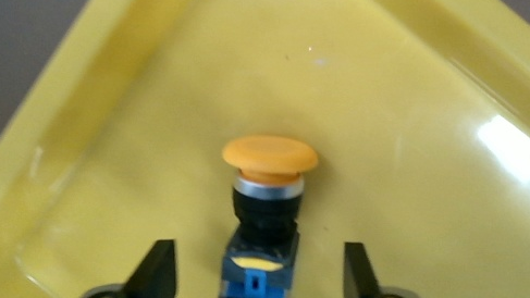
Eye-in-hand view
Align with the tray located at (428, 29): left or right?

right

how far forward must the claw go to be level with the tray located at (428, 29)
Give it in meters. A rough figure will do. Just the number.

0.02

Depth estimate for the yellow button located at (262, 253), please. Give it in meters. A rough figure will do. Just the number.

0.16

how much up/down does the arm need to go, in the gripper's own frame, to face the tray located at (428, 29) straight on
Give it in meters. A rough figure will do. Just the number. Use signs: + is down.

-0.09

